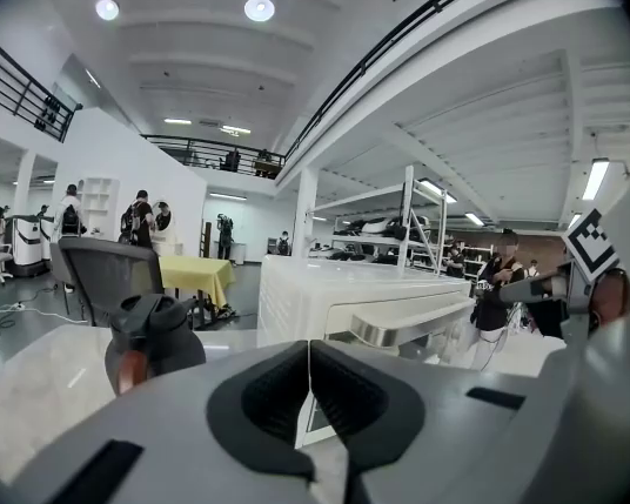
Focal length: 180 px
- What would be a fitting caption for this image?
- A gripper's view of a white appliance on a counter in a busy, high-ceilinged workspace.
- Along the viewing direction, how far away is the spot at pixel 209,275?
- It's 1.13 metres away.
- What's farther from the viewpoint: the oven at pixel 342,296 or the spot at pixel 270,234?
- It's the spot at pixel 270,234.
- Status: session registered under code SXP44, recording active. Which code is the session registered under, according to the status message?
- The session is registered under code SXP44.
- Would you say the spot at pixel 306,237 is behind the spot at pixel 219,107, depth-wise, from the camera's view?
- No.
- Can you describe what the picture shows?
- Black gripper fingers point toward a white appliance with a silvery handle, while people stand around a large white indoor space with shelving and an upper railing behind it.
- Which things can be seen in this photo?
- A white appliance with a handle, a dark pot or kettle, a dark chair, a table with a yellow cloth, metal shelving, several people and black gripper fingers are in view.
